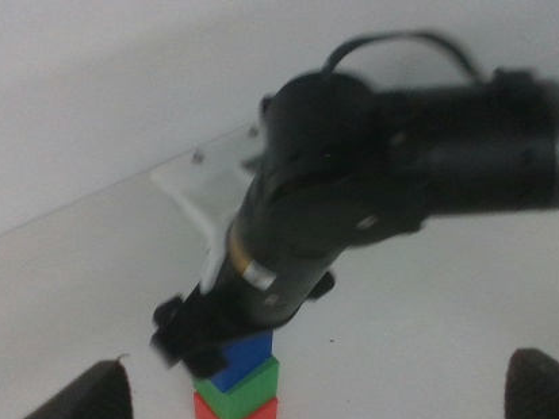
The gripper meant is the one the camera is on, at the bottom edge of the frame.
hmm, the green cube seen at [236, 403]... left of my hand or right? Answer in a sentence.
Relative to the end effector, the green cube seen at [236, 403] falls on the left.
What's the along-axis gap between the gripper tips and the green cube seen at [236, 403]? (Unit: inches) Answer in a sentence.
In the gripper's forward direction, the gap from the tips to the green cube seen at [236, 403] measures 11.3 in.
